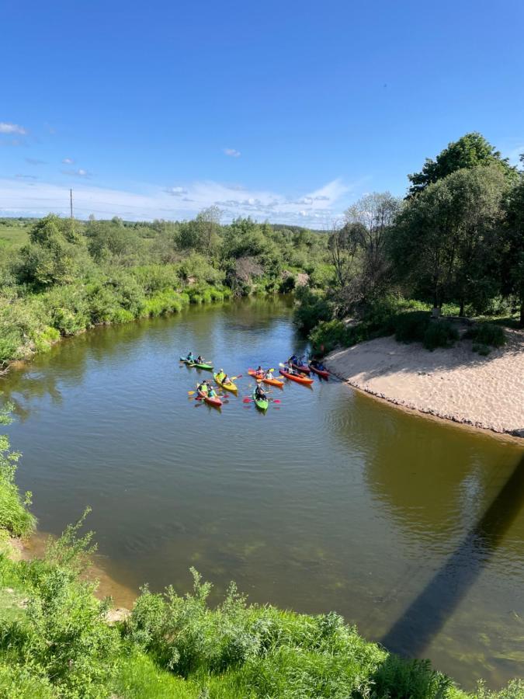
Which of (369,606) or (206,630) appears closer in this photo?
(206,630)

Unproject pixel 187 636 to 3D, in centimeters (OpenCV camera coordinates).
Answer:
(-135, 518, 808)

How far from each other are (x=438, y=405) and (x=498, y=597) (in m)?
13.3

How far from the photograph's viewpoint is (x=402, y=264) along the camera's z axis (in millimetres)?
31984

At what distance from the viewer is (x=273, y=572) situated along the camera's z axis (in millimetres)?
12430

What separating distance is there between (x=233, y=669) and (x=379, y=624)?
4720 mm

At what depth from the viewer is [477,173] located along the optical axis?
28203 mm

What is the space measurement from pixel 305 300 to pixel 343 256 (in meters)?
5.67

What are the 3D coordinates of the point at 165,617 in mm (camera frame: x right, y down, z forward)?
(-1870, 5211, 8688)

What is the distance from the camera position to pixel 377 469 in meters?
18.8

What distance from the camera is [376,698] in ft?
24.0

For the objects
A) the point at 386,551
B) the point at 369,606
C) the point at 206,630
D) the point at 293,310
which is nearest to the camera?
the point at 206,630

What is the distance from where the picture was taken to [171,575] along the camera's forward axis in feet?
40.1

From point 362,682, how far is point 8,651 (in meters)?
5.59

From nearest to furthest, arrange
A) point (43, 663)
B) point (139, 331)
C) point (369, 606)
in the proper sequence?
point (43, 663), point (369, 606), point (139, 331)

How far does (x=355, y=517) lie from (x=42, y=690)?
11.3m

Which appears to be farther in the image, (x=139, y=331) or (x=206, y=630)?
(x=139, y=331)

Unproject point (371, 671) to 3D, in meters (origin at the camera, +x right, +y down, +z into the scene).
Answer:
(1.93, 5.68, 7.90)

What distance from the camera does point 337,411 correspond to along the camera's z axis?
24.7 m

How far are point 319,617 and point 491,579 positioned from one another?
6.25m

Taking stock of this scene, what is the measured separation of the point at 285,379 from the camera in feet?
98.5

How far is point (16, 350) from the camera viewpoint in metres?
30.1

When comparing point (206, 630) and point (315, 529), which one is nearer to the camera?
point (206, 630)
